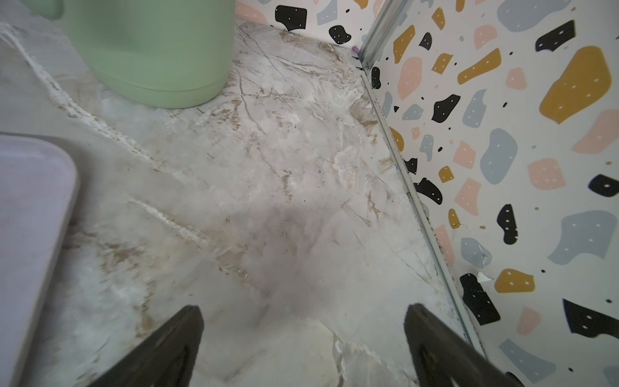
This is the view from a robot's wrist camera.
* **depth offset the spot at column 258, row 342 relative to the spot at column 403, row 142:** -9.0 in
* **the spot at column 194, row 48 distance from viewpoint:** 7.0 in
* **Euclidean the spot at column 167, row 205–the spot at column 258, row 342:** 4.9 in
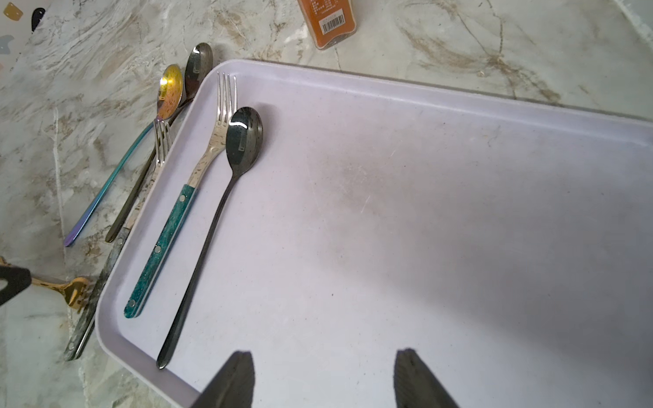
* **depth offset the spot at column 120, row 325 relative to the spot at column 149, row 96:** -2.9 in
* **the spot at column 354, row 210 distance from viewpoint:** 8.9 in
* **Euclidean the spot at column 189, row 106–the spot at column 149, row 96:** 2.5 in
